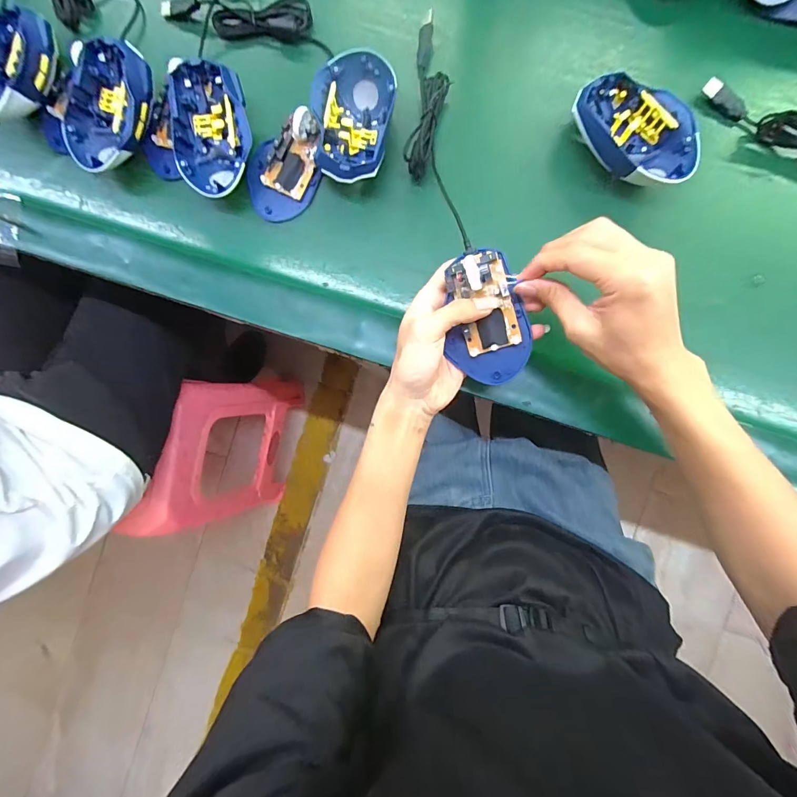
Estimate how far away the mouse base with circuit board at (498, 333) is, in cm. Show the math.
Edge pixels: (489, 249), (488, 386)
Physical size ≈ 11.6 cm
Apparent size = √((489 − 488)² + (386 − 249)²) = 137 px
Focal length ≈ 380 px
Depth = focal length × physical size ÷ apparent size = 380 × 11.6 ÷ 137 = 32.2 cm
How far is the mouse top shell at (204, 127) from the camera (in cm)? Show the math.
Edge pixels: (203, 58), (215, 199)
Physical size ≈ 13.8 cm
Apparent size = √((215 − 203)² + (199 − 58)²) = 142 px
Depth = focal length × physical size ÷ apparent size = 380 × 13.8 ÷ 142 = 36.9 cm
